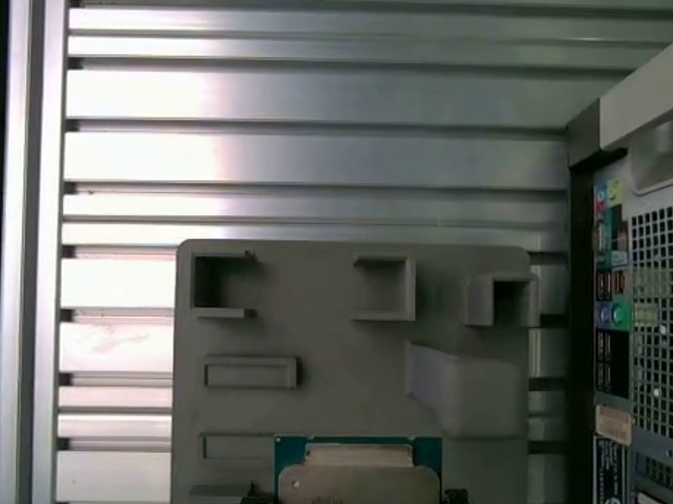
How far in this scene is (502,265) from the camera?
36.5 centimetres

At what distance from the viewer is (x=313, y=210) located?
0.37m

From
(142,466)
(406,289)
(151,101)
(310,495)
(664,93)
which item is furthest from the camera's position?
(151,101)

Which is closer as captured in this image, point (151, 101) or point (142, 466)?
point (142, 466)

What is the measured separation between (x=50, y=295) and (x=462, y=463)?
0.905ft

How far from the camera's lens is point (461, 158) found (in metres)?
0.38

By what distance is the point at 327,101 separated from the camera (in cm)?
37.6

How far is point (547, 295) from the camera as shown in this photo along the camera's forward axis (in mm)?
370

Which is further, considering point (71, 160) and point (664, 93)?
point (71, 160)

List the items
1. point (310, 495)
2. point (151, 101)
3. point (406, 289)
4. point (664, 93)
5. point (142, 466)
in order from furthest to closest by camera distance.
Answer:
point (151, 101)
point (142, 466)
point (406, 289)
point (664, 93)
point (310, 495)

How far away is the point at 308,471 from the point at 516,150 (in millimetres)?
288

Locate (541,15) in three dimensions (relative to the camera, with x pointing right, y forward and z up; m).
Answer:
(0.132, 0.388, 0.152)

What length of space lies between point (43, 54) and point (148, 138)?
87 millimetres

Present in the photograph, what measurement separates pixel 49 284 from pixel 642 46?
409mm

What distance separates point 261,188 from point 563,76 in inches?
8.14

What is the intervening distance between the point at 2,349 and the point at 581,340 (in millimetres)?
356

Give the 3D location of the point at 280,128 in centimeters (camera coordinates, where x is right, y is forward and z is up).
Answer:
(-3.5, 37.4, 7.8)

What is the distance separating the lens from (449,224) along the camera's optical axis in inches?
14.65

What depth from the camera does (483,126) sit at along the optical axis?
0.38 meters

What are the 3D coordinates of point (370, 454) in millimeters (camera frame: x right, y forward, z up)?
(9, 156, -56)

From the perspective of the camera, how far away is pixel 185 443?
343 mm

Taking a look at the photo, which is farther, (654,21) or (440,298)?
(654,21)

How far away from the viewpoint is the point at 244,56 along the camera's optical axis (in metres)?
0.38
